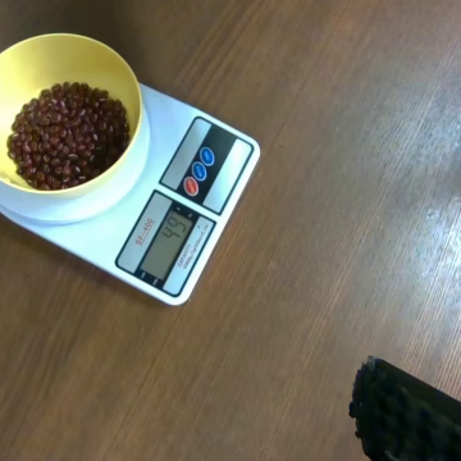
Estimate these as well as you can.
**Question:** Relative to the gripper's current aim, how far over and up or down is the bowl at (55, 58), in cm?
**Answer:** Left by 8.4 cm, up by 5.2 cm

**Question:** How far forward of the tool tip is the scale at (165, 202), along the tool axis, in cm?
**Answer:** 23.5 cm

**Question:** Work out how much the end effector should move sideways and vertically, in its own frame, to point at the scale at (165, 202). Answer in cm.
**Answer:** Left by 0.2 cm, down by 5.3 cm

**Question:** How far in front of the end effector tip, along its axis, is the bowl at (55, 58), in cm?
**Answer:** 26.4 cm

